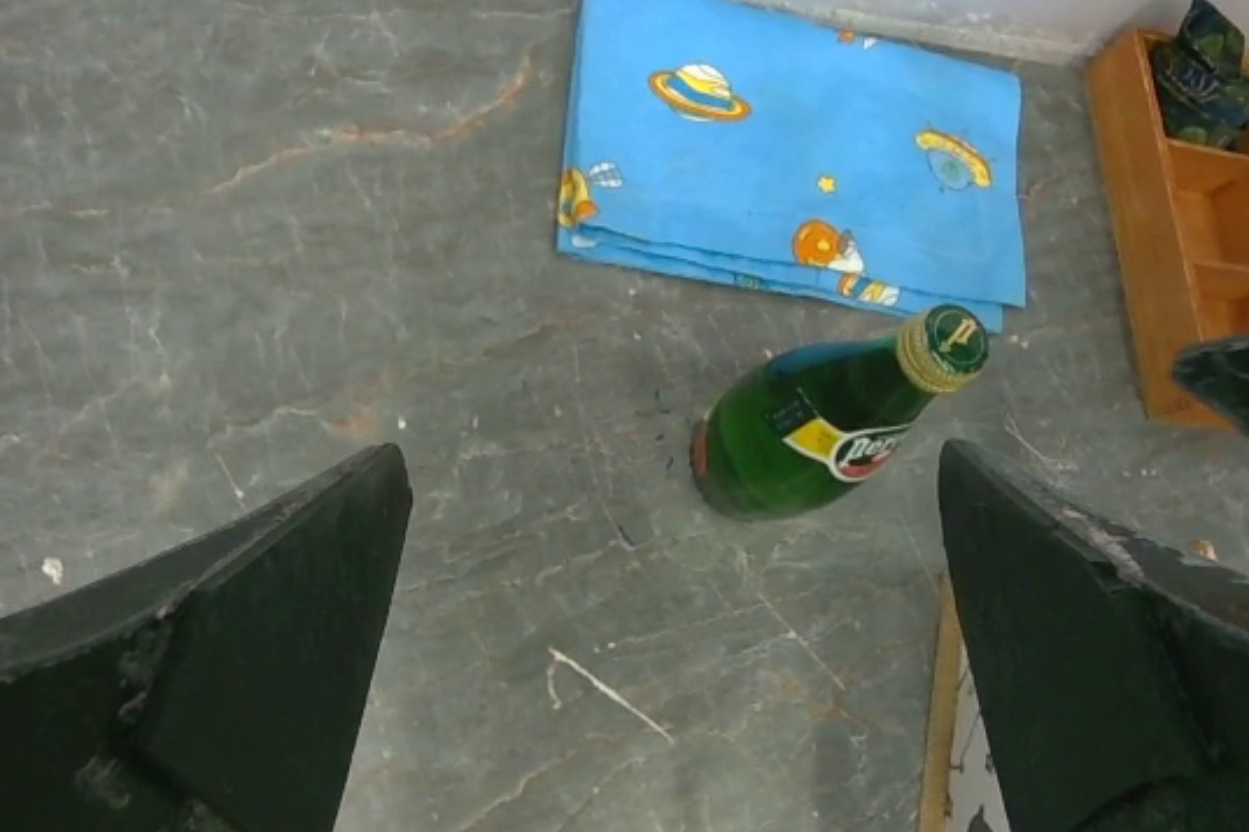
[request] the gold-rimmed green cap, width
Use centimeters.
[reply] Approx. 2.9 cm.
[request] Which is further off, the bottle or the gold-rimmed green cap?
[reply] The bottle.
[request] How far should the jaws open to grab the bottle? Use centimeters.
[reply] Approx. 5.4 cm.
